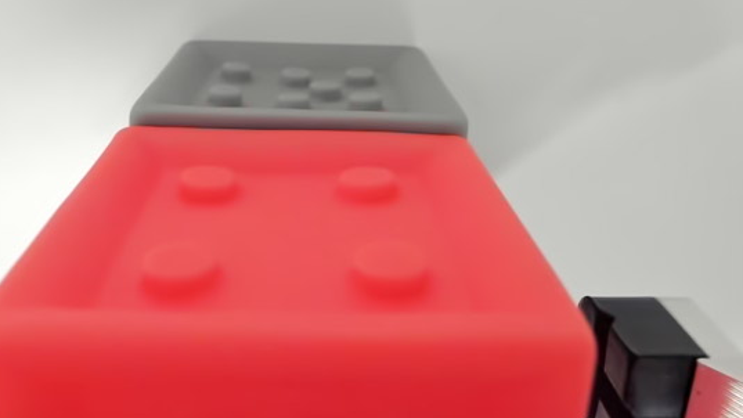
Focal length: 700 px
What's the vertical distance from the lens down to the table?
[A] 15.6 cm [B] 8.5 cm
A

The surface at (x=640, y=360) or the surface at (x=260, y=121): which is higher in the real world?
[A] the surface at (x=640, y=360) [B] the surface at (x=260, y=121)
A

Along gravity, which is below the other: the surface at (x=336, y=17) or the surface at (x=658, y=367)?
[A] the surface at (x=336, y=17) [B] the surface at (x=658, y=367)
A

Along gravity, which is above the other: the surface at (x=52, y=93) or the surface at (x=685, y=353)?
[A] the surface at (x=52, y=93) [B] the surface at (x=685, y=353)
B

